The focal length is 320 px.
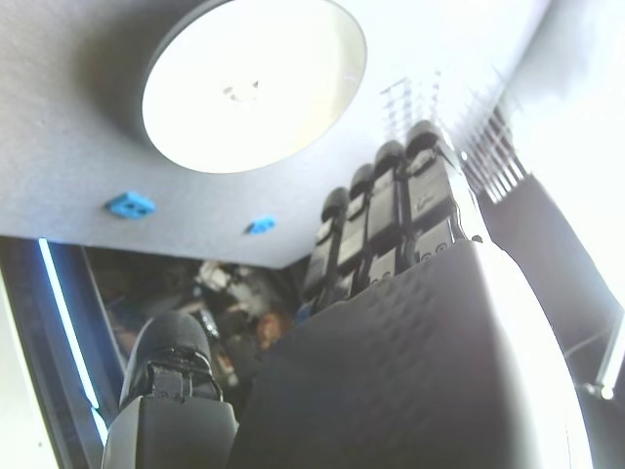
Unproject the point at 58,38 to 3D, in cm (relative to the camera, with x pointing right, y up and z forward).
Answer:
(-15.3, 11.7, 17.2)

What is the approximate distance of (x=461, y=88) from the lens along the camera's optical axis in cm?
46.3

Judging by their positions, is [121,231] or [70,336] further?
[70,336]

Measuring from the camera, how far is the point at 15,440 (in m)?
0.396

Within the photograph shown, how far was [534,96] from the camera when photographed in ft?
1.644

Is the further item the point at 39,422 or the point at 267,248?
the point at 267,248

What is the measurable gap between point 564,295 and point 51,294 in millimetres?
939

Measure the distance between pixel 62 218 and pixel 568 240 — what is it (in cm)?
78.2

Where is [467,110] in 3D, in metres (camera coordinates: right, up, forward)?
(0.227, 0.236, 0.547)

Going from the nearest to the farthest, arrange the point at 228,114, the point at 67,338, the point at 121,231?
the point at 228,114
the point at 121,231
the point at 67,338

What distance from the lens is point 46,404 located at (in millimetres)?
440

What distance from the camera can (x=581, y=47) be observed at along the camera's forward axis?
1.251 feet

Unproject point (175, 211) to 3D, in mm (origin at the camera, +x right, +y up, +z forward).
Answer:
(-201, 48, 407)

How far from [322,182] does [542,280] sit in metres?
0.518

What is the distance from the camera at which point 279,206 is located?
0.547 meters

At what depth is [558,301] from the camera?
65.1cm

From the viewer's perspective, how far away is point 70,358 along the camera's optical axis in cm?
50.1

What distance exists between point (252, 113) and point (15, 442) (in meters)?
0.510

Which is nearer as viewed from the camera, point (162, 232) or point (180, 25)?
point (180, 25)

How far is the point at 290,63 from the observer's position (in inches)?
10.57

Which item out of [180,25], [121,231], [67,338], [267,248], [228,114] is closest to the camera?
[180,25]

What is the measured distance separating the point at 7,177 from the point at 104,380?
16.71 inches

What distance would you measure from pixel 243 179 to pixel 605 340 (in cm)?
68.3
